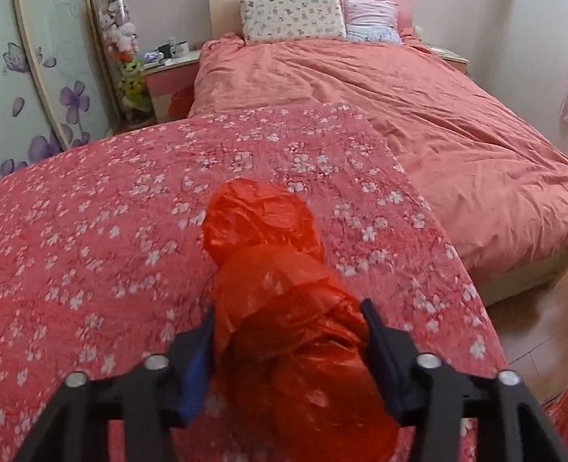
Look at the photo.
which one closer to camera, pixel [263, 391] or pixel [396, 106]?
pixel [263, 391]
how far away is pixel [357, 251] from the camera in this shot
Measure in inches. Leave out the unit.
6.4
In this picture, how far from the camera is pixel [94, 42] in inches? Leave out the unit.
57.6
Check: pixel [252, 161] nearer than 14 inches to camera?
Yes
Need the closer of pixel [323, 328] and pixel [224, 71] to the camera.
pixel [323, 328]
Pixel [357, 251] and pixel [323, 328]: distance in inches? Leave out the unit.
3.2
